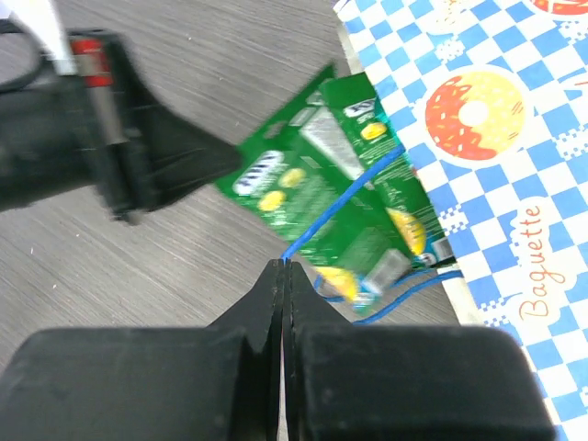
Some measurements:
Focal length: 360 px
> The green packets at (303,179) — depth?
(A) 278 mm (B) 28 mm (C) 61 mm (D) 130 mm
A
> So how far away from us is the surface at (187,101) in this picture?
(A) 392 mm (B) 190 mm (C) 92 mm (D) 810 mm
A
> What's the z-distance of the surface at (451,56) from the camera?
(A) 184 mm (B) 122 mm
A
